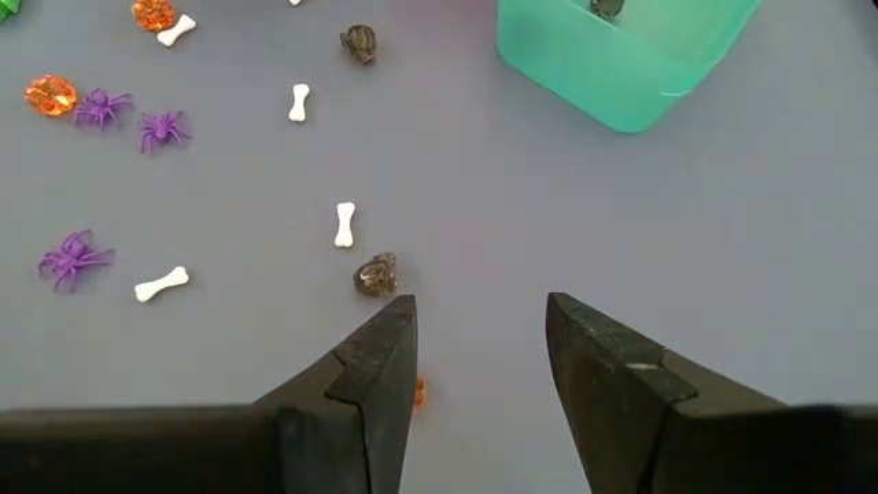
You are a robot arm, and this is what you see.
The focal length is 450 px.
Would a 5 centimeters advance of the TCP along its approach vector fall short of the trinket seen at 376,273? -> yes
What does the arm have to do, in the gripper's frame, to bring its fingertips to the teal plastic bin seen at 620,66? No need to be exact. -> right by 8 centimeters / up by 6 centimeters / forward by 15 centimeters
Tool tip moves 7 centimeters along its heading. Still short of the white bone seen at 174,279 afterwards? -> yes
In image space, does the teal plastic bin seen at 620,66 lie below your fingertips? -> no
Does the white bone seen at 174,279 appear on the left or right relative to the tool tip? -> left
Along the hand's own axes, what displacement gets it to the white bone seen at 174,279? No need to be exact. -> left by 14 centimeters / down by 4 centimeters / forward by 11 centimeters
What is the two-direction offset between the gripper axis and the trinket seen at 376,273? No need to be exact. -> left by 4 centimeters / down by 3 centimeters
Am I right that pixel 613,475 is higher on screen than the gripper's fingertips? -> no
